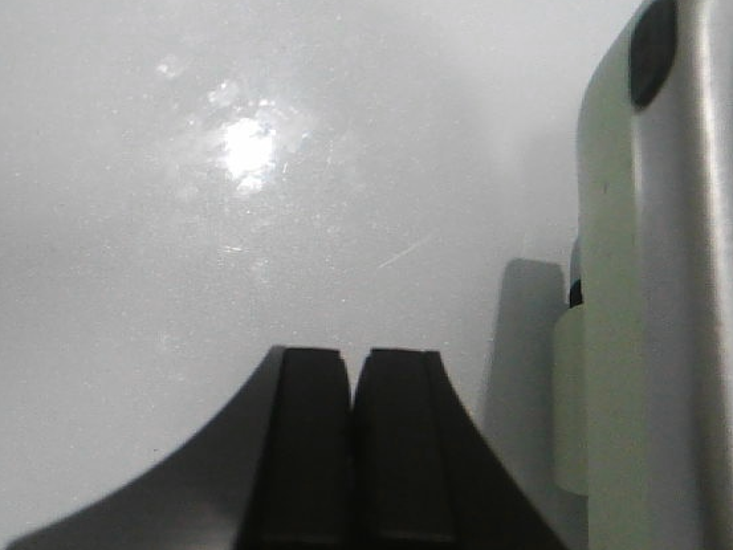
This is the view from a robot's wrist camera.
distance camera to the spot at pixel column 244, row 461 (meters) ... 0.081
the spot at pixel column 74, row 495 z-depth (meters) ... 0.281
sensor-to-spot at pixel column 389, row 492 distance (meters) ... 0.079
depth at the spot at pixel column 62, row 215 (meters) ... 0.313
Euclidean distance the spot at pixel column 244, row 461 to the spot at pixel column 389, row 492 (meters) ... 0.018
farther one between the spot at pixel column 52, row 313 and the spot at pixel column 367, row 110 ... spot at pixel column 367, row 110
